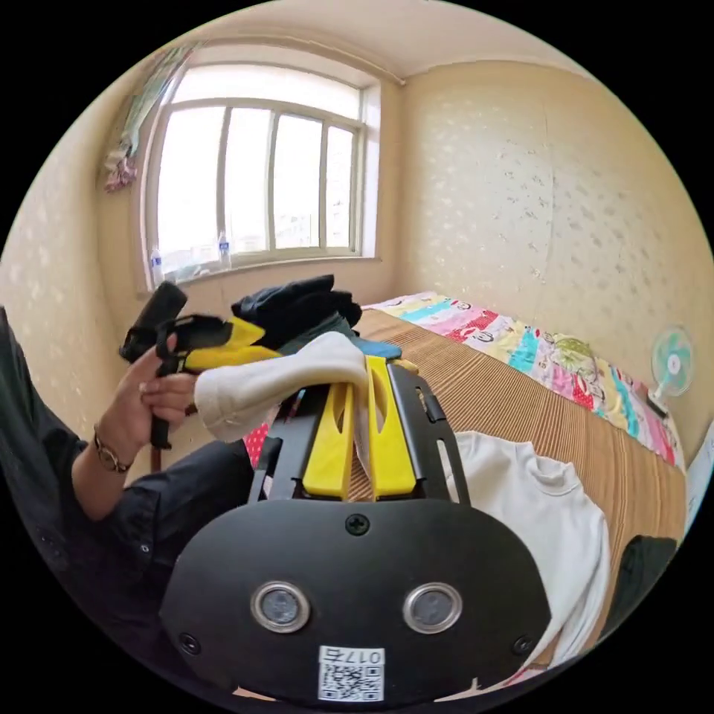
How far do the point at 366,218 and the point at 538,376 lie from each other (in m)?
1.834

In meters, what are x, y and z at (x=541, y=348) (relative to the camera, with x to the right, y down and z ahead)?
(1.098, -0.088, 0.948)

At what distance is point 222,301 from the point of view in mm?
1249

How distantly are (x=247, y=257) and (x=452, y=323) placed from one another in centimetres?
149.6

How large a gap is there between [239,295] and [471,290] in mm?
1795

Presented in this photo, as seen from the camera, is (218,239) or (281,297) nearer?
(281,297)

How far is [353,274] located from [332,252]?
0.919 feet

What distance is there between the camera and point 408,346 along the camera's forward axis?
0.902m

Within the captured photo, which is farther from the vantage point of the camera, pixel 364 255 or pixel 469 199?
pixel 364 255

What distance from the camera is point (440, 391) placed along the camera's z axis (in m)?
0.646

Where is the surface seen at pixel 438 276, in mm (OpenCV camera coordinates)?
(729, -778, 1697)

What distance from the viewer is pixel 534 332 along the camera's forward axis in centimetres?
111.7

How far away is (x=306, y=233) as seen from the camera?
1.506m

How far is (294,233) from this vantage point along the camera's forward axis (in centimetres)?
145.0

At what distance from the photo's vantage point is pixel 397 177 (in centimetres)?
152.2

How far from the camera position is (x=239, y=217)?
115.7 centimetres

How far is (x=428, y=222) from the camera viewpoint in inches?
61.11

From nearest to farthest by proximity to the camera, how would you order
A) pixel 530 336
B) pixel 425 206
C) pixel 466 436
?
pixel 466 436 → pixel 530 336 → pixel 425 206

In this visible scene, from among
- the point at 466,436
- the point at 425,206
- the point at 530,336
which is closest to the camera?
the point at 466,436

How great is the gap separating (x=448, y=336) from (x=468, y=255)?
93.7 centimetres

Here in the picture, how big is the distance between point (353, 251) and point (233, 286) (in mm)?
1129

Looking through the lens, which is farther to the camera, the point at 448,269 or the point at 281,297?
the point at 448,269

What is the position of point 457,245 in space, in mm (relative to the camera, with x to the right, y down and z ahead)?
(833, -969, 1450)
